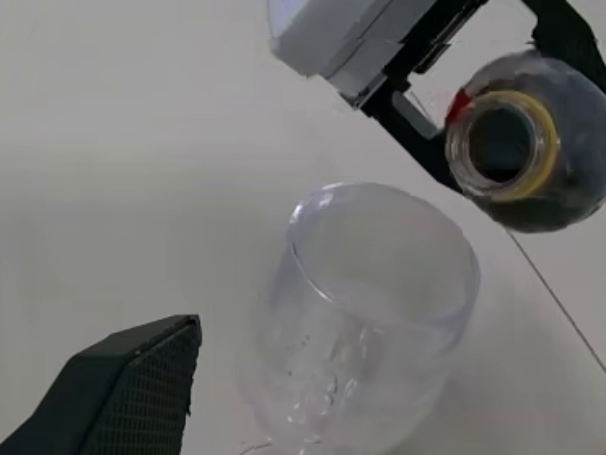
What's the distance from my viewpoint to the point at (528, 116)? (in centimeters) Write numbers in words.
sixteen centimetres

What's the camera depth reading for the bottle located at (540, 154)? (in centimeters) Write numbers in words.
seventeen centimetres

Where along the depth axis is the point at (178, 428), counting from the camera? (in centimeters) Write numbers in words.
nine centimetres

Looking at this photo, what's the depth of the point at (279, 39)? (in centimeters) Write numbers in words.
eighteen centimetres

